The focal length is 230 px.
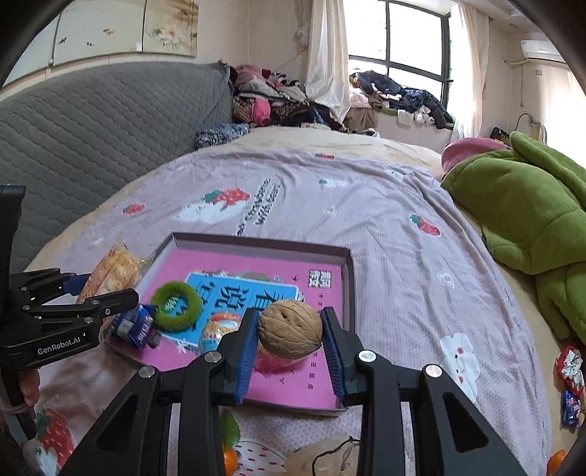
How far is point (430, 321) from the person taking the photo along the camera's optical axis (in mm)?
250

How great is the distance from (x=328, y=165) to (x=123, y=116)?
0.853 m

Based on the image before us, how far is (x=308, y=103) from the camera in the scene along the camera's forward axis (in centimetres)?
163.5

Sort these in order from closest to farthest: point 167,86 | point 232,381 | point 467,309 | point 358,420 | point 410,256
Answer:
point 232,381, point 358,420, point 467,309, point 410,256, point 167,86

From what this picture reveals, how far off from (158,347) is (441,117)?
301.2 centimetres

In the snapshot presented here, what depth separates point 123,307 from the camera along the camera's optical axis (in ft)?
0.476

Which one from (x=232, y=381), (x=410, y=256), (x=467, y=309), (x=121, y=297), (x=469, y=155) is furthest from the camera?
(x=469, y=155)

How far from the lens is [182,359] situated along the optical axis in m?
0.217

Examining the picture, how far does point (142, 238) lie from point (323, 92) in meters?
2.165

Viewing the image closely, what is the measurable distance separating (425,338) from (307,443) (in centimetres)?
18.5

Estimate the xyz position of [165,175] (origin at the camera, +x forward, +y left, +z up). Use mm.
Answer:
(642, 426, 275)

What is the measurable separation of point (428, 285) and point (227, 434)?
32.4cm

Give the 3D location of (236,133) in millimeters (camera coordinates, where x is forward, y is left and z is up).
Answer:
(1161, 320, 726)

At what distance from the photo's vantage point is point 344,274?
31.0 centimetres

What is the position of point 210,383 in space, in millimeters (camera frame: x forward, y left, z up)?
(62, 26, -42)

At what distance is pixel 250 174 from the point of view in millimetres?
610

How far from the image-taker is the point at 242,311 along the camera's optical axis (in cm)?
27.2

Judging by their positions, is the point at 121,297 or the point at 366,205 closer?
the point at 121,297

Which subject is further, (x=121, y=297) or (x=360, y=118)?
(x=360, y=118)

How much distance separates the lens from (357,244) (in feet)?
1.235

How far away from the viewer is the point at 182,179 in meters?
0.603

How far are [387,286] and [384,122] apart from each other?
8.352ft

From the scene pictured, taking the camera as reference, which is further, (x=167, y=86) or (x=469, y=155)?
(x=167, y=86)
